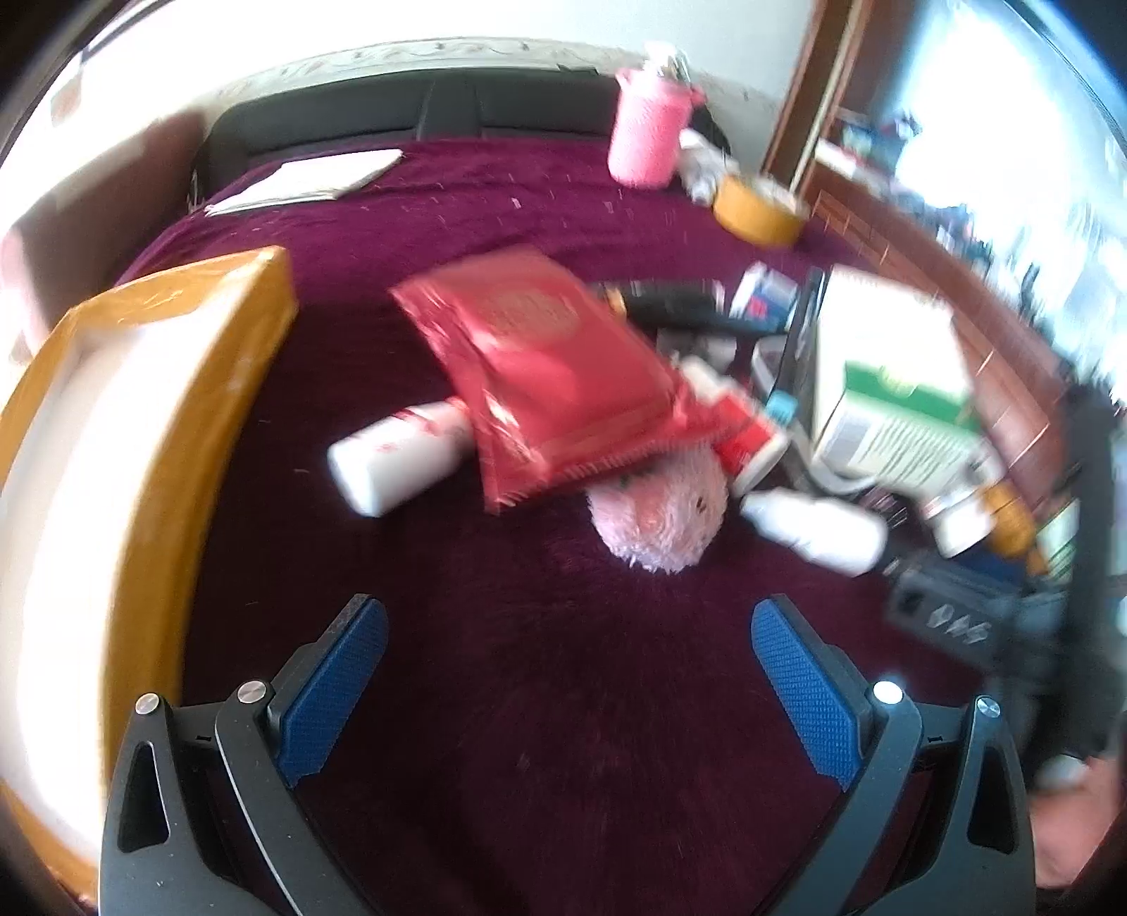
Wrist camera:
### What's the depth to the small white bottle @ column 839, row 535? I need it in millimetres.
It's 152 millimetres away.

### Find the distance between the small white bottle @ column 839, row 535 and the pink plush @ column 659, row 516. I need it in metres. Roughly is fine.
About 0.08 metres apart.

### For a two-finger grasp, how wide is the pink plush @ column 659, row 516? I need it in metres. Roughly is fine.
Roughly 0.05 metres.

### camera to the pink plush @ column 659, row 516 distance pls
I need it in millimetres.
That's 145 millimetres.

